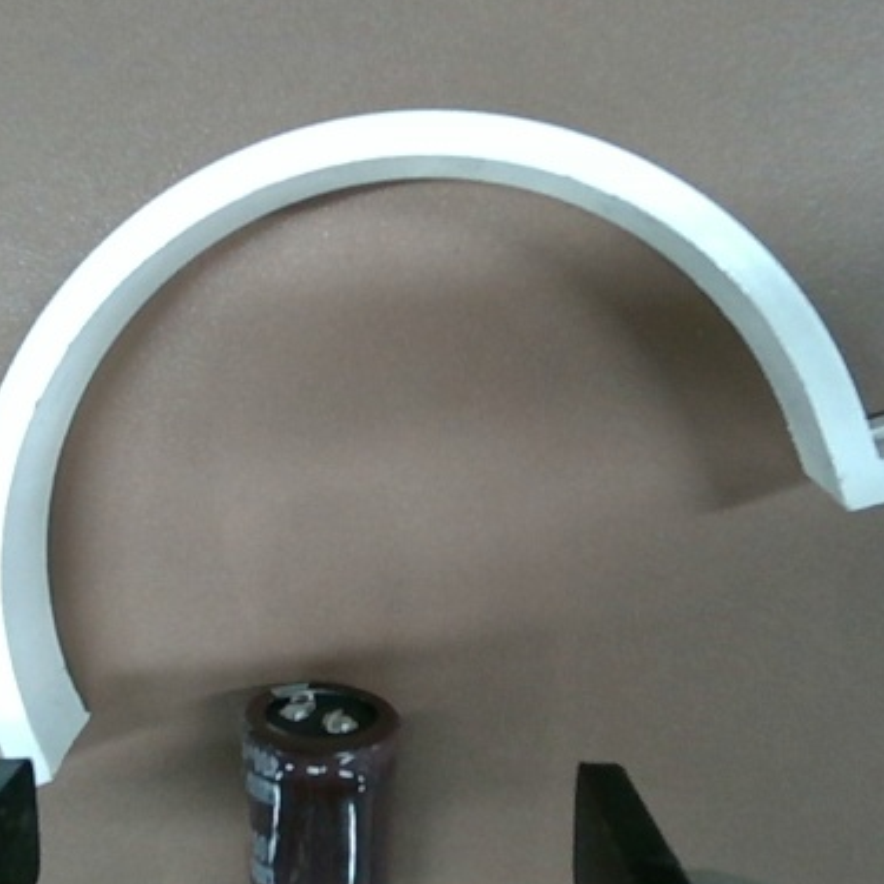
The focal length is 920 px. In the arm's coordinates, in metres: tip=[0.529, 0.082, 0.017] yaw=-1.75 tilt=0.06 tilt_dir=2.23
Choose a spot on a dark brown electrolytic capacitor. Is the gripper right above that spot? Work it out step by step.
Dark brown electrolytic capacitor: at (312, 845)
Spot straight below the gripper: (306, 812)
Offset right in the picture ≈ 0.001 m
Offset up in the picture ≈ -0.005 m
Picture right, in the arm's axes = (cos(yaw), sin(yaw)) = (cos(-1.75), sin(-1.75)) = (-0.178, -0.984)
Picture up, in the arm's axes = (-sin(yaw), cos(yaw)) = (0.984, -0.178)
Move = offset right × picture right + offset up × picture up = 0.001 × (-0.178, -0.984) + (-0.005) × (0.984, -0.178) = (-0.005, 0.000) m
New position = tip + move = (0.529, 0.082) + (-0.005, 0.000) = (0.524, 0.082) m
Length of the move = √((-0.005)² + 0.000²) = 0.005 m
Lined up (within 0.02 m)? 0.005 < 0.02, so yes
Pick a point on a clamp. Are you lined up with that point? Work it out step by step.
Clamp: at (423, 144)
Spot straight below the gripper: (306, 812)
Offset right in the picture ≈ 0.022 m
Offset up in the picture ≈ 0.115 m
Picture right, in the arm's axes = (cos(yaw), sin(yaw)) = (cos(-1.75), sin(-1.75)) = (-0.178, -0.984)
Picture up, in the arm's axes = (-sin(yaw), cos(yaw)) = (0.984, -0.178)
Move = offset right × picture right + offset up × picture up = 0.022 × (-0.178, -0.984) + 0.115 × (0.984, -0.178) = (0.109, -0.042) m
New position = tip + move = (0.529, 0.082) + (0.109, -0.042) = (0.638, 0.040) m
Length of the move = √(0.109² + (-0.042)²) = 0.117 m
Lined up (within 0.02 m)? 0.117 ≥ 0.02, so no
